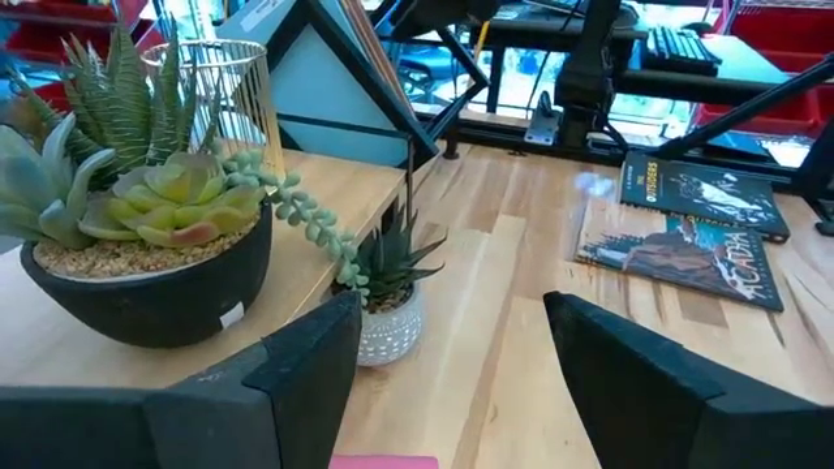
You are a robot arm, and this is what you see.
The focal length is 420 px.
how far should the hand go to the side and up or down to be in front of the dark bowl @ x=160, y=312
118mm to the left and 33mm down
vertical gripper-frame offset to the white pot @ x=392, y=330?
142mm down
Checking alignment with the white pot: does the arm go left or right?
left
Tell me whether the jaws would still fall short of the dark bowl once pushed 23mm along their axis. Write 1 for yes and 0 for no.
1
gripper pushed 360mm where it points... still short of the white pot? Write 1 for yes and 0 for no.
0
